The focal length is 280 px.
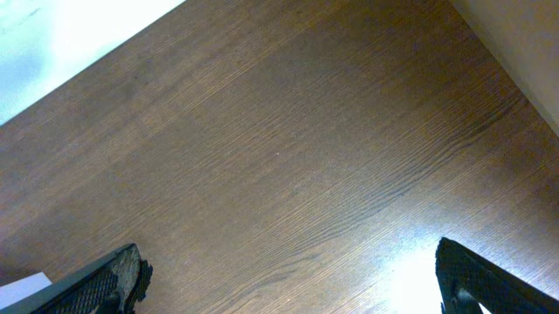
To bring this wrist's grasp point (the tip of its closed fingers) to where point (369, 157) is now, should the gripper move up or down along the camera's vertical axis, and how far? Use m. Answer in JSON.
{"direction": "up", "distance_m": 0.033}

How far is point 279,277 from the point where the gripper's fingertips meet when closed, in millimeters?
323

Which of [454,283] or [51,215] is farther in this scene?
[51,215]

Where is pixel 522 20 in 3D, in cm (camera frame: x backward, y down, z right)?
(-34.5, -16.6, 30.1)

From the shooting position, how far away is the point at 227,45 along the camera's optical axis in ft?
1.383

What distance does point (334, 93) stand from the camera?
40.9 cm

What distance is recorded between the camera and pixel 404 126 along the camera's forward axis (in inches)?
15.76

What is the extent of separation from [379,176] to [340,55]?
18.4 centimetres

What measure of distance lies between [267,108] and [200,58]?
0.127m

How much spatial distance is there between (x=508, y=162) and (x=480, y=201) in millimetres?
67

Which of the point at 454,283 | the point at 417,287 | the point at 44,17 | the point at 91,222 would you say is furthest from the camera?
the point at 91,222

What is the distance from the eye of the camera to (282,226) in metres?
0.395

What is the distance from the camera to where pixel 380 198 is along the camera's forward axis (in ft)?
1.289

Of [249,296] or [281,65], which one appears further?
[281,65]

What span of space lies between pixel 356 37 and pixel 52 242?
53.3 cm

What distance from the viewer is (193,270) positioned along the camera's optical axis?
0.395 metres

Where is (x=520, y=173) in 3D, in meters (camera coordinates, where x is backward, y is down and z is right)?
(-0.388, 0.024, 0.336)

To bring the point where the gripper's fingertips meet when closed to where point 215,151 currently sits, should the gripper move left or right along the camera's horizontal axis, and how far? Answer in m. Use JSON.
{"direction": "left", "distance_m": 0.088}

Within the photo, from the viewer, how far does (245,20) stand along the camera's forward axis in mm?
424

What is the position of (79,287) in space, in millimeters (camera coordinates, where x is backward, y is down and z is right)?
(-66, 31, -46)

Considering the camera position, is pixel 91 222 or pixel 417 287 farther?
pixel 91 222

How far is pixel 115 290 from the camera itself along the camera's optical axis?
7.5 cm

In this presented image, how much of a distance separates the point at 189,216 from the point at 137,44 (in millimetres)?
271

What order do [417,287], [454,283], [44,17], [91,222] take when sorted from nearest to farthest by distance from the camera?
[454,283]
[44,17]
[417,287]
[91,222]

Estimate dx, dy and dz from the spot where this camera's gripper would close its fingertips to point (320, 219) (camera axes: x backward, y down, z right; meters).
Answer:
(-0.299, 0.053, 0.061)

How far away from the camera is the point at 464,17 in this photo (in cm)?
41.1

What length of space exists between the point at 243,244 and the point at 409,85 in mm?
328
